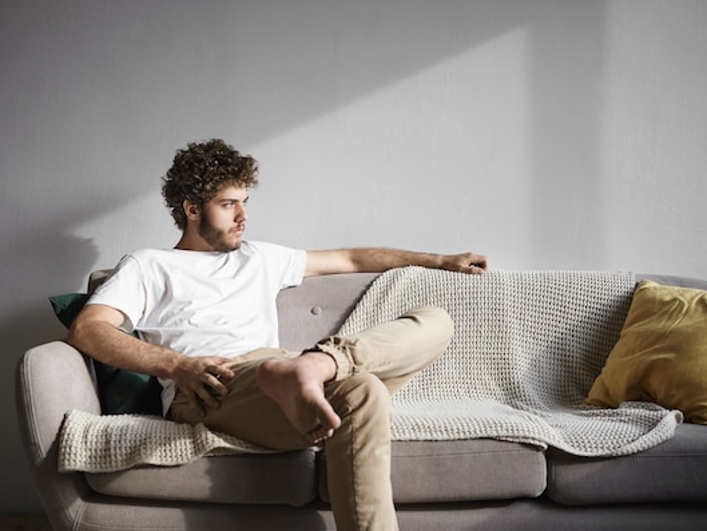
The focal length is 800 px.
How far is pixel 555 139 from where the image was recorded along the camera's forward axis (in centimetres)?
263

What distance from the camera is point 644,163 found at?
2.60 metres

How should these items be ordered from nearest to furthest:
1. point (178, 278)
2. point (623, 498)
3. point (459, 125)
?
point (623, 498) < point (178, 278) < point (459, 125)

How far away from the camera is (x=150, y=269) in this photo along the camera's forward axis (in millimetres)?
2202

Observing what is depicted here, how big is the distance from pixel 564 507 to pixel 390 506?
0.45 meters

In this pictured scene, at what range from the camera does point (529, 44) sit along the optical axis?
8.63 feet

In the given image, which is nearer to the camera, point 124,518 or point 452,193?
point 124,518

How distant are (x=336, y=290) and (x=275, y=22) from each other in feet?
3.16

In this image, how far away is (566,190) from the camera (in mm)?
2627

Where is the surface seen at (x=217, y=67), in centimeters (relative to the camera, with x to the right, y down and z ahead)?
(-47, -68, 272)

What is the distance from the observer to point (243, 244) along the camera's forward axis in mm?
2421

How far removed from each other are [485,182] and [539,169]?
7.1 inches

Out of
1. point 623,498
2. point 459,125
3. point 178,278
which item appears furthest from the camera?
point 459,125

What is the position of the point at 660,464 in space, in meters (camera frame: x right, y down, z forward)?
(0.68, 0.44, 1.75)

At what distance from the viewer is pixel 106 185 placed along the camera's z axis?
9.03 feet

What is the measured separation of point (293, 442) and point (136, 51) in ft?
5.36

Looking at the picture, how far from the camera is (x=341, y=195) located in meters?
2.69

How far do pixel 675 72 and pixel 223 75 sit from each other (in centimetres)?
149

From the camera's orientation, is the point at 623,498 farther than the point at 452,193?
No

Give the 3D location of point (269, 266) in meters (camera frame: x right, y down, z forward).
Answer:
(-0.25, 0.00, 2.38)

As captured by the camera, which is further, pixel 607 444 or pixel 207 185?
pixel 207 185

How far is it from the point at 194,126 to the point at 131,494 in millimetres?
1369

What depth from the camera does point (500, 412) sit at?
6.54 feet
